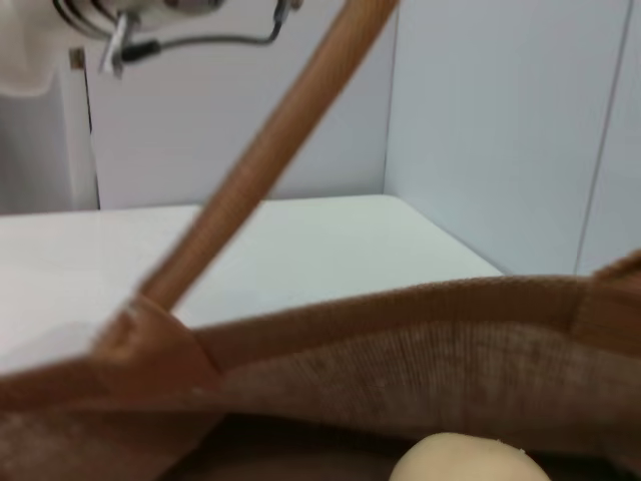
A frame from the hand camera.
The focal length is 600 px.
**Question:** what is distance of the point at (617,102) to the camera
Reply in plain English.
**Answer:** Estimated at 47.4 centimeters.

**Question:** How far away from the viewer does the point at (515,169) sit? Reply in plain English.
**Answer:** 59.7 centimeters.

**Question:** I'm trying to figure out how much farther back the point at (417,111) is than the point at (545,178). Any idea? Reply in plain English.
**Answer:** It's 20.8 centimeters farther away.

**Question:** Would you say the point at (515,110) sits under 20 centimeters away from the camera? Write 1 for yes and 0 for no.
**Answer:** 0

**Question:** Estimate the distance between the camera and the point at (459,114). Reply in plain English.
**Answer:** 67.8 centimeters.

